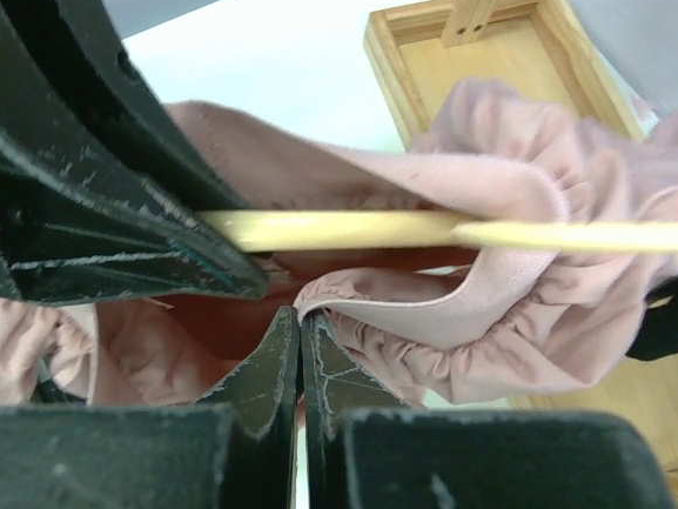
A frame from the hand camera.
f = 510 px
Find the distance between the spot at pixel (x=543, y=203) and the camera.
It's roughly 154 millimetres from the lens.

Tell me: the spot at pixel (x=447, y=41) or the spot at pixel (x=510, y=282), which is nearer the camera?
It looks like the spot at pixel (x=510, y=282) is nearer.

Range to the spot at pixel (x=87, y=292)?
The depth is 158 millimetres.

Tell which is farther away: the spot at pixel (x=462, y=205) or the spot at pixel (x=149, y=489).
My answer is the spot at pixel (x=462, y=205).

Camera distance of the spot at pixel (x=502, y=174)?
Roughly 157 millimetres from the viewpoint.

